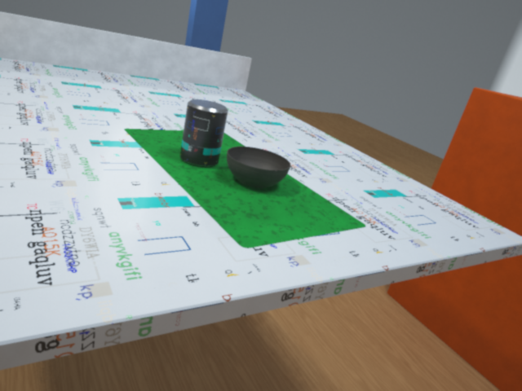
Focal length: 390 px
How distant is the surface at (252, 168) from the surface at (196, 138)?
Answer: 4.9 inches
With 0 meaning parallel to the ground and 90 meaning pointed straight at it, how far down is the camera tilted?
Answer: 23°
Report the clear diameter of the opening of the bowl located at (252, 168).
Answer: 4.4 inches
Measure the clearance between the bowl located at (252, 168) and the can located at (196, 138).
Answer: 0.9 inches
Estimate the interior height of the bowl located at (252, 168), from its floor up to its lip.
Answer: 1.6 inches
